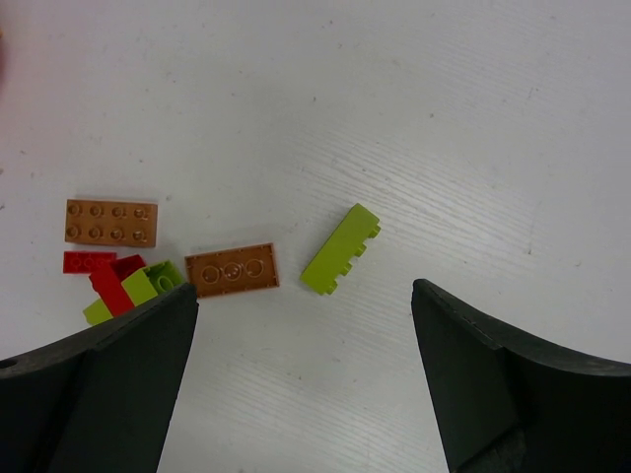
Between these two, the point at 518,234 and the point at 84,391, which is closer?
the point at 84,391

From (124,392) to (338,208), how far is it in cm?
21.1

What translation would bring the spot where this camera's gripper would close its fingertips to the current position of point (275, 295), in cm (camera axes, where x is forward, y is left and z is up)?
(13.8, 2.6, -2.2)

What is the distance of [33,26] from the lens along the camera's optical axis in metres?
0.288

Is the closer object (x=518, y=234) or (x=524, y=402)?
(x=524, y=402)

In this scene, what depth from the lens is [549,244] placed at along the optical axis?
285mm

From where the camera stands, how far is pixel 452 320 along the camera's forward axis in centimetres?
10.4

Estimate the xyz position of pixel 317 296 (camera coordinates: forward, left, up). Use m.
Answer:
(0.287, 0.000, -0.042)

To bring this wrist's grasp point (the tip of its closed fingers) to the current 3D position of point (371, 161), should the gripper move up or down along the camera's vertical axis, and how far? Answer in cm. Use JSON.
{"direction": "up", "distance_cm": 7.7}

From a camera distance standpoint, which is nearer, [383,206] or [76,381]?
[76,381]

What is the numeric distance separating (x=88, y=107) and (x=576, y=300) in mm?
390

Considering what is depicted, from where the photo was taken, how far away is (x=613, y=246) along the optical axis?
285 millimetres

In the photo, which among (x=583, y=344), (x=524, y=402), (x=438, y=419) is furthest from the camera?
(x=583, y=344)

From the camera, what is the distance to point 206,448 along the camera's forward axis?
288mm

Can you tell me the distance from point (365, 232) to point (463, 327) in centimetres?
16.3

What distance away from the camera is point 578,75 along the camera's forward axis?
285mm

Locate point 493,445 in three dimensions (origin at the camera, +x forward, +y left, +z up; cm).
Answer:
(8.1, -3.7, -4.3)

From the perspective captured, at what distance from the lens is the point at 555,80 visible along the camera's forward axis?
286 millimetres

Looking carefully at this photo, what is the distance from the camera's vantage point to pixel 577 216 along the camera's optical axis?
0.936 feet

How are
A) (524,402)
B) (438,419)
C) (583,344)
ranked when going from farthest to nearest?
(583,344)
(438,419)
(524,402)

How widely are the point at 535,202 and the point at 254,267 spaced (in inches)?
8.33

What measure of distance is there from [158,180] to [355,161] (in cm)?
14.7

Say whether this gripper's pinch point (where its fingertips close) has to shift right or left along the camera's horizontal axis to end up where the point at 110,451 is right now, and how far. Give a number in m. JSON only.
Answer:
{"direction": "left", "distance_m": 0.042}

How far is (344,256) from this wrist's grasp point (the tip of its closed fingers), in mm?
111

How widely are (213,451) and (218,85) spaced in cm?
27.3

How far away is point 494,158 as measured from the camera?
286 millimetres

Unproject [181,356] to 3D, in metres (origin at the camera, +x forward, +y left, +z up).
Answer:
(0.134, 0.047, -0.040)
